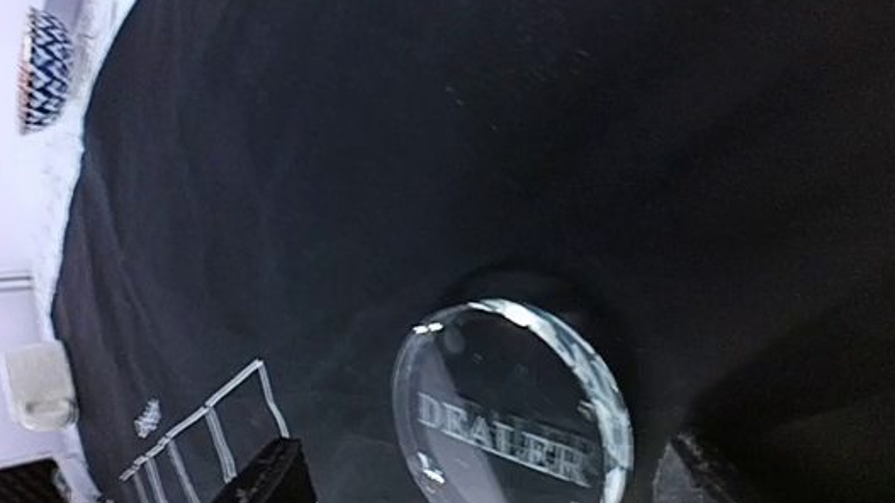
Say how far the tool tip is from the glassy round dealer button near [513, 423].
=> Roughly 2.3 cm.
